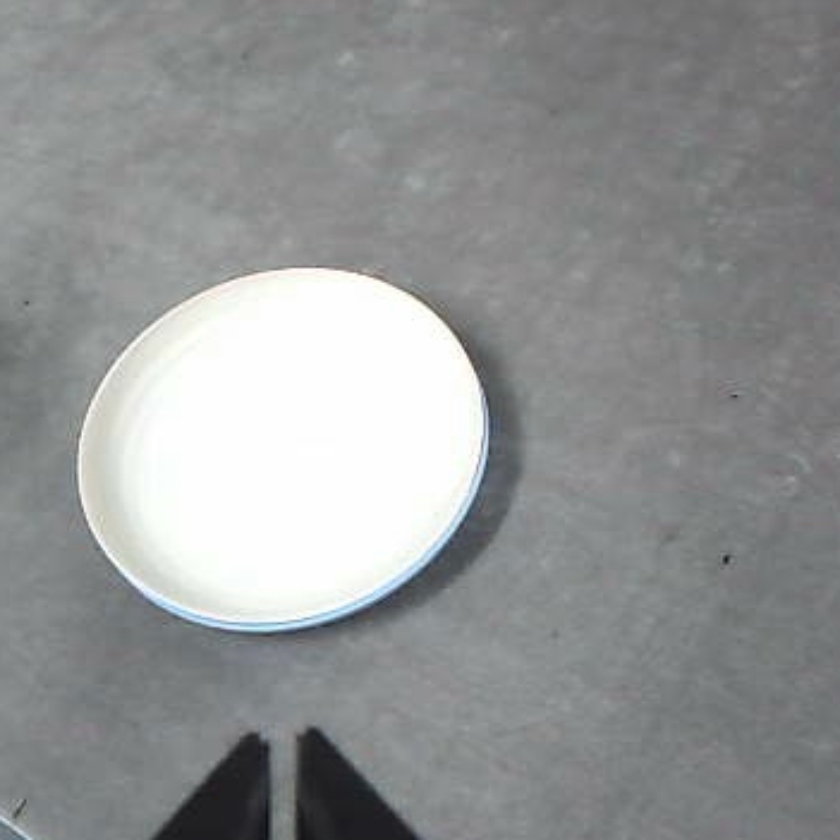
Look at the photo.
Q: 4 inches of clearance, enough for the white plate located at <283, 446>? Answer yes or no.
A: no
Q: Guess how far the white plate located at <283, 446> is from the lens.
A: Roughly 21.4 inches.
